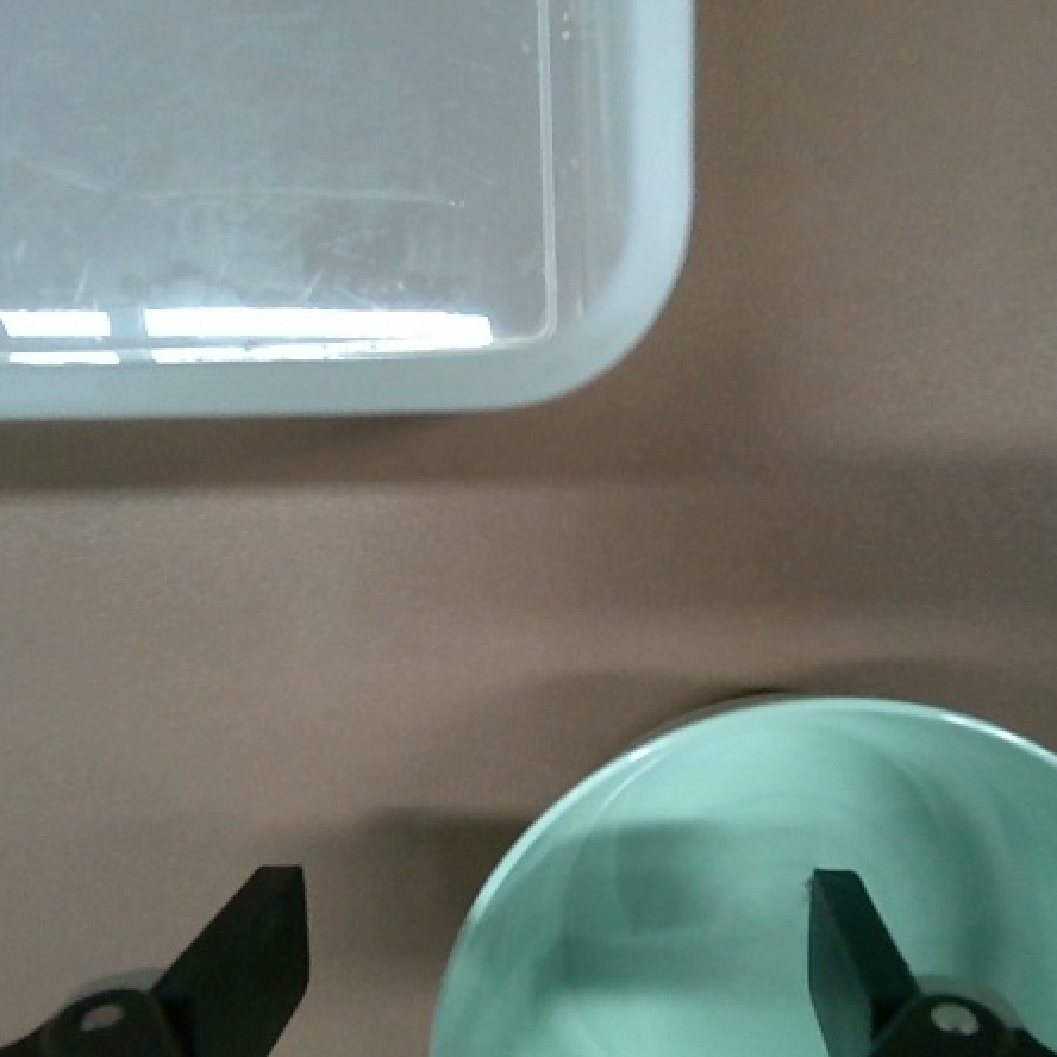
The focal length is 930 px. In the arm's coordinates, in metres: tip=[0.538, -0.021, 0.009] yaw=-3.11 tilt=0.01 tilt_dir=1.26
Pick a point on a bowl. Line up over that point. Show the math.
Bowl: pixel (677, 998)
Going straight down, the gripper lands at: (559, 913)
Error right in the picture ~ 0.021 m
Error up in the picture ~ -0.020 m
Picture right, in the arm's axes = (cos(yaw), sin(yaw)) = (cos(-3.11), sin(-3.11)) = (-1.000, -0.032)
Picture up, in the arm's axes = (-sin(yaw), cos(yaw)) = (0.032, -1.000)
Move = error right * picture right + error up * picture up = 0.021 * (-1.000, -0.032) + (-0.020) * (0.032, -1.000) = (-0.022, 0.019) m
New position = tip + move = (0.538, -0.021) + (-0.022, 0.019) = (0.516, -0.002) m
Distance to move = sqrt((-0.022)**2 + 0.019**2) = 0.029 m
Lined up to begin with (within 0.02 m)? 0.029 >= 0.02, so no
